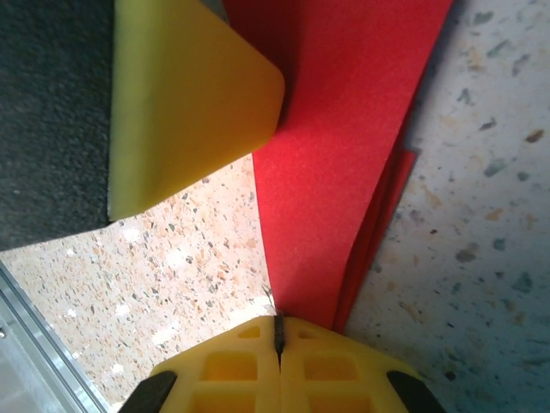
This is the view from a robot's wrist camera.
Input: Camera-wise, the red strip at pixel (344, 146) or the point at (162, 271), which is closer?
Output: the red strip at pixel (344, 146)
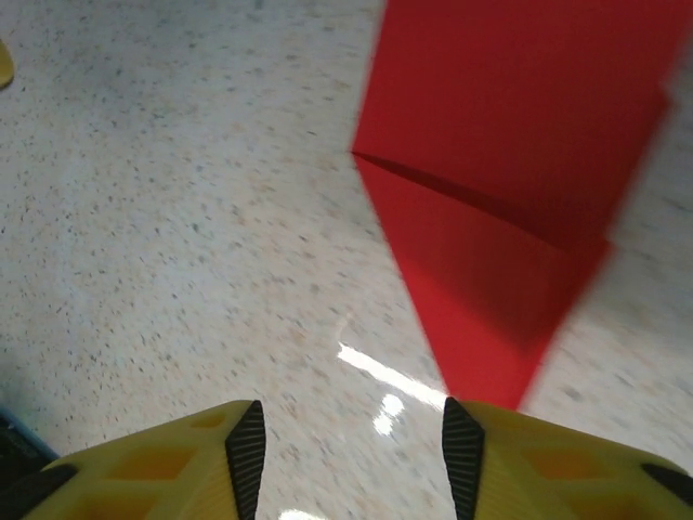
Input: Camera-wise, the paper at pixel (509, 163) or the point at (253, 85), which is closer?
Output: the paper at pixel (509, 163)
